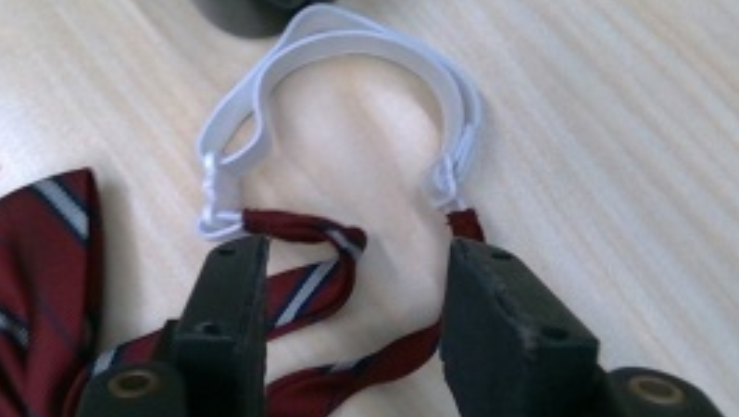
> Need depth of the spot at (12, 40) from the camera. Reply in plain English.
From where the picture was taken, the spot at (12, 40) is about 15.2 cm away.
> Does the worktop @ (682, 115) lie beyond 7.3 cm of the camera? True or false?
true
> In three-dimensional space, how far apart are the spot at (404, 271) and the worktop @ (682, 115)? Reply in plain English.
Straight-line distance, the spot at (404, 271) to the worktop @ (682, 115): 7.8 cm.
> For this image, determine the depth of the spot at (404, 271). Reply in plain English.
Measured from the camera, the spot at (404, 271) is 14.9 cm away.
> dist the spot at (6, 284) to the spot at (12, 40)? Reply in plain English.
The Euclidean distance from the spot at (6, 284) to the spot at (12, 40) measures 6.6 cm.
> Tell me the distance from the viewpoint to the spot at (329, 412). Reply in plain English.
From the look of it, the spot at (329, 412) is 13.7 cm from the camera.
